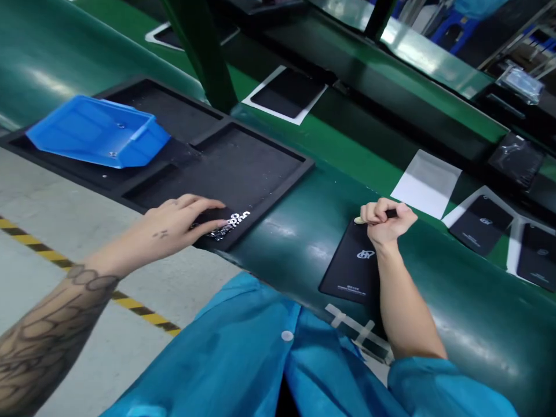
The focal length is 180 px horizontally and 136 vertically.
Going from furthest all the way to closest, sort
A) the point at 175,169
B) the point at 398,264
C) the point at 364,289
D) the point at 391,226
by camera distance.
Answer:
the point at 175,169
the point at 364,289
the point at 398,264
the point at 391,226

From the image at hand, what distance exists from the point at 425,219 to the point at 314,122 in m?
0.437

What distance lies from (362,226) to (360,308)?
0.691 feet

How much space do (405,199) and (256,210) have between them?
35.5cm

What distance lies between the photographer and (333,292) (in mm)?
335

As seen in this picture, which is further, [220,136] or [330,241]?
[220,136]

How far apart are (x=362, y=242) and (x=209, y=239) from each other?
11.61 inches

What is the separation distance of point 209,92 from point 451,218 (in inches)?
26.16

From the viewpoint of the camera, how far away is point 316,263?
0.357m

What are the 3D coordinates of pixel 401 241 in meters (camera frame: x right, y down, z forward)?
(0.284, 0.103, 0.366)

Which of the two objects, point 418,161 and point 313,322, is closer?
point 313,322

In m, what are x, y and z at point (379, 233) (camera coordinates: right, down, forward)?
(0.160, 0.055, 0.261)

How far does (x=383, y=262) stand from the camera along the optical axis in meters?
0.282

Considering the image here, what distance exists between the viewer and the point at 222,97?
0.407 metres

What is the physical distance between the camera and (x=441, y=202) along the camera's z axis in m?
0.386

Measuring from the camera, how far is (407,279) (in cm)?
26.0

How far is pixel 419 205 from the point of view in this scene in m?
0.385

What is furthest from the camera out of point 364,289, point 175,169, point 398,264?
point 175,169

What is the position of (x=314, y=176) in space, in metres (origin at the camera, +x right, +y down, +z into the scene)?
(0.083, -0.097, 0.405)

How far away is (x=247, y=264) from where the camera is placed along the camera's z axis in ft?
1.210

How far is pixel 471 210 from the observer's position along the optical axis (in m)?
0.374

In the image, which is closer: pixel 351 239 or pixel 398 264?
pixel 398 264

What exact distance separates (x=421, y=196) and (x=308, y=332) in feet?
1.523
